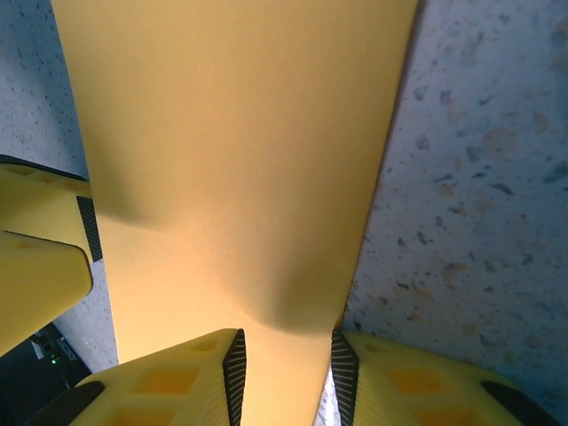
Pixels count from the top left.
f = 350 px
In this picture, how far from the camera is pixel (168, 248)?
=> Roughly 0.120 m from the viewpoint.
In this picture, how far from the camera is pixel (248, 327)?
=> Roughly 0.111 m from the viewpoint.
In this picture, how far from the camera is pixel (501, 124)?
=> Roughly 0.053 m from the viewpoint.
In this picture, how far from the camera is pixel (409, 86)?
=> Roughly 0.060 m from the viewpoint.
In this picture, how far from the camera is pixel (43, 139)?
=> Roughly 0.205 m from the viewpoint.
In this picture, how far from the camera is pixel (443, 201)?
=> Roughly 0.062 m from the viewpoint.
